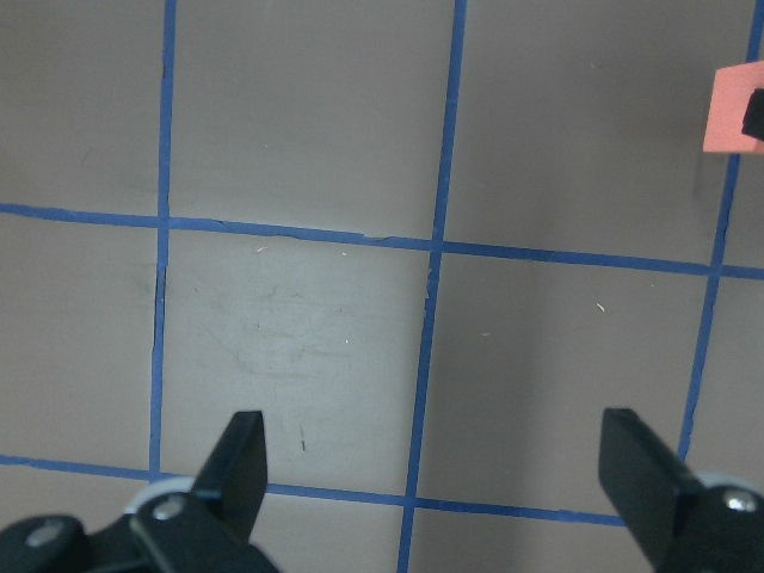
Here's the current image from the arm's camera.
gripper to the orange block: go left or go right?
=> Right.
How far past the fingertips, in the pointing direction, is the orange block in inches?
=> About 10.8 inches, forward only.
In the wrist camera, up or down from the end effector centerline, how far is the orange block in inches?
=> The orange block is 5.1 inches up.
